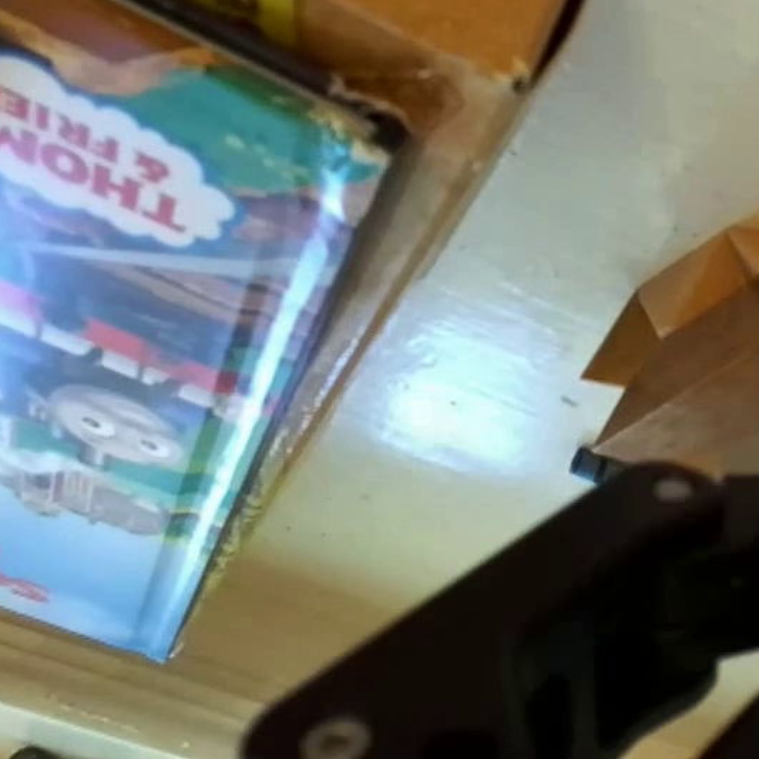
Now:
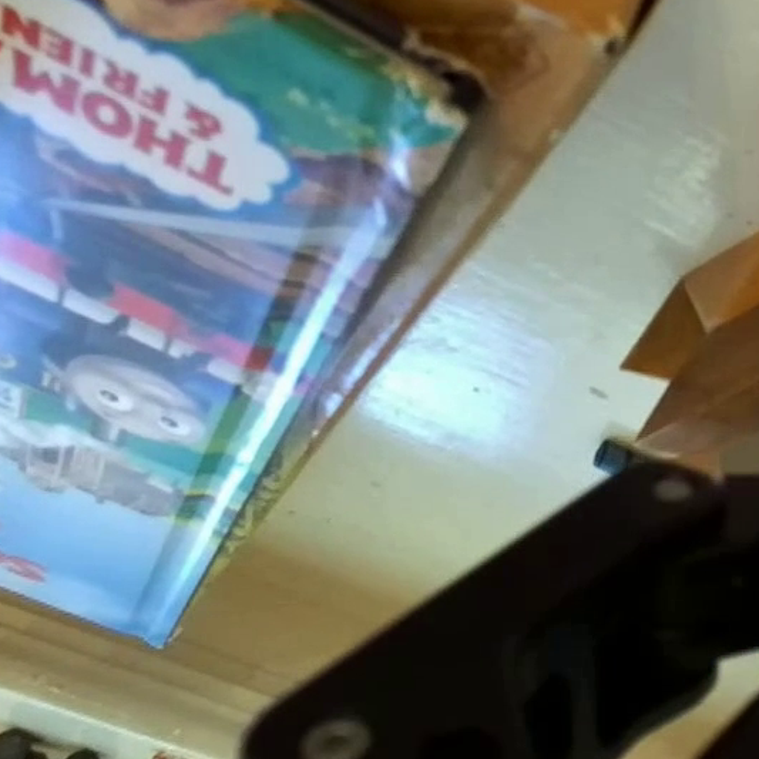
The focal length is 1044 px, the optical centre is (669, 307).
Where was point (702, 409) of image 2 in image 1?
[651, 416]
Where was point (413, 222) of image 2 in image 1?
[355, 251]
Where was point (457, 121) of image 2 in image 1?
[381, 159]
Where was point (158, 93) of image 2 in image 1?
[109, 143]
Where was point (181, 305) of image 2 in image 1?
[149, 335]
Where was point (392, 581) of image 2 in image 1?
[386, 590]
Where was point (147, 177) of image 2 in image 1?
[106, 219]
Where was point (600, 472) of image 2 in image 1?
[577, 477]
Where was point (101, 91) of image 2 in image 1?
[58, 143]
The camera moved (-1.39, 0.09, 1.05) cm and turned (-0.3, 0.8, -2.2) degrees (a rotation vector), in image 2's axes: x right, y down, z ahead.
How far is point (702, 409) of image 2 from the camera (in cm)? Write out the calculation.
Same point in image 1: (651, 416)
Lens distortion: small
Without the rotation = (651, 416) rotated by (0.3, -0.8, 2.2) degrees = (632, 409)
Shift in x = 632 - 702 = -70 px
Pixels from centre = 632 - 669 = -37 px
Depth = (focal length · move right - pixels from centre · move ahead) / shift = (1044 · (-1.39) - (-37) · 1.05) / (-70) = (-1451.16 - (-38.85)) / (-70) = -1412.31 / (-70) = 20.2 cm
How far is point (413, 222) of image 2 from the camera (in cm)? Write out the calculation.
Same point in image 1: (355, 251)
Lens distortion: small
Without the rotation = (355, 251) rotated by (0.3, -0.8, 2.2) degrees = (341, 233)
Shift in x = 341 - 413 = -72 px
Pixels from centre = 341 - 669 = -328 px
Depth = (focal length · move right - pixels from centre · move ahead) / shift = (1044 · (-1.39) - (-328) · 1.05) / (-72) = (-1451.16 - (-344.4)) / (-72) = -1106.76 / (-72) = 15.4 cm
